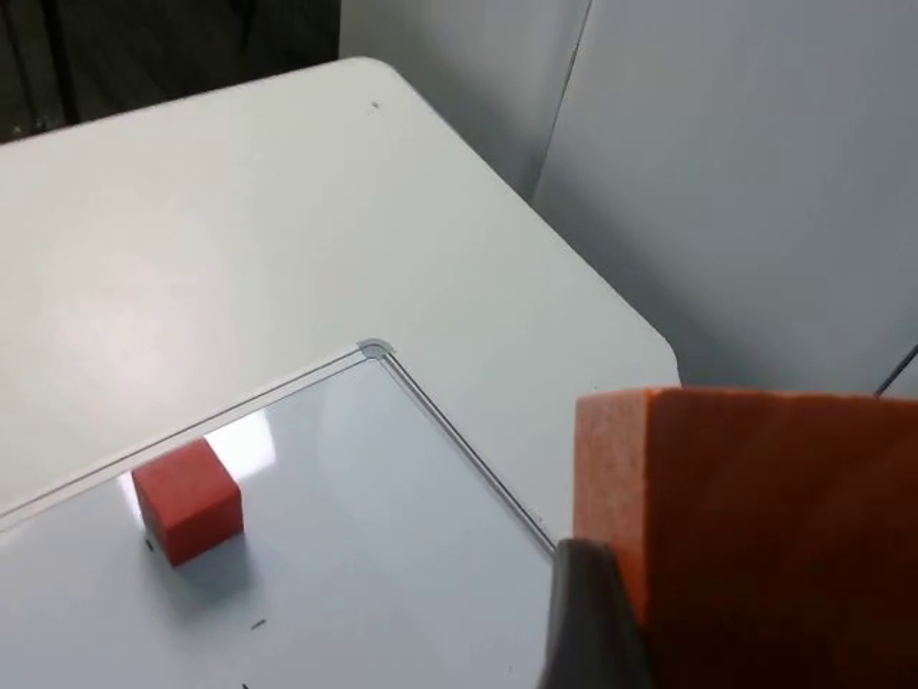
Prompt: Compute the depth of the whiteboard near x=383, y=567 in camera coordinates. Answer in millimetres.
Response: approximately 592mm

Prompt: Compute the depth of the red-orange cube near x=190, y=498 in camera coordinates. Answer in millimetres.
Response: approximately 542mm

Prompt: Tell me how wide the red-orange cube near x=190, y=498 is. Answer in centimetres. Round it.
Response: approximately 7cm

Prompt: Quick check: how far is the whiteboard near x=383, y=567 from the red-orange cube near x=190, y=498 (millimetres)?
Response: approximately 137mm

